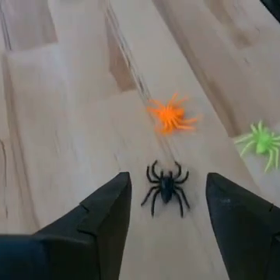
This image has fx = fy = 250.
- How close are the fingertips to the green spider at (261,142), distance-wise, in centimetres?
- 8.4 cm.
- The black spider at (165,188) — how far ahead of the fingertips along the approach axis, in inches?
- 1.2 in.
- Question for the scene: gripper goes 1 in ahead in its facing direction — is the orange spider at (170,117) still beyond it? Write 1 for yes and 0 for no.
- 1
